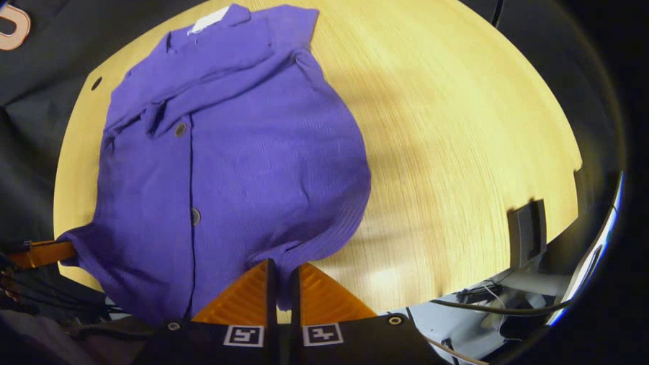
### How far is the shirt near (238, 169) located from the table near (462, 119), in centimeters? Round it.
about 26 cm

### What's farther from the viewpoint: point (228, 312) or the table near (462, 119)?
the table near (462, 119)

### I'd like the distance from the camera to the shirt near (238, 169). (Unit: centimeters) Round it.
about 23 cm

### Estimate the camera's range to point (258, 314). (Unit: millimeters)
about 86 mm

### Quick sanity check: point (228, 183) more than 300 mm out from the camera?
nope

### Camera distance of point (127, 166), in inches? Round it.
about 10 in

